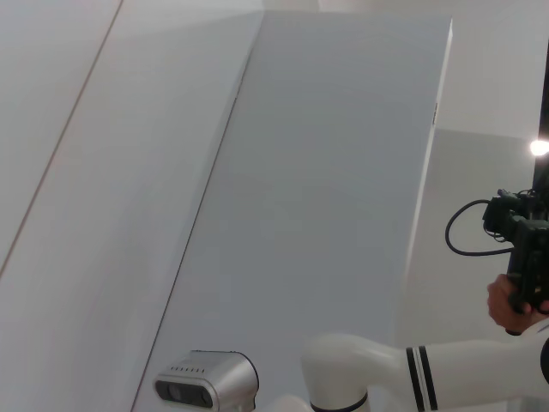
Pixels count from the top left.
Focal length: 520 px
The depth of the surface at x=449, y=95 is 1958mm.
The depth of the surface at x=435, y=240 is 1810mm.
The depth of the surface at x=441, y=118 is 1938mm.
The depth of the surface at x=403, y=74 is 962mm.
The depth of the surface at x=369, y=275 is 848mm.
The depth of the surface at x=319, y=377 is 546mm.
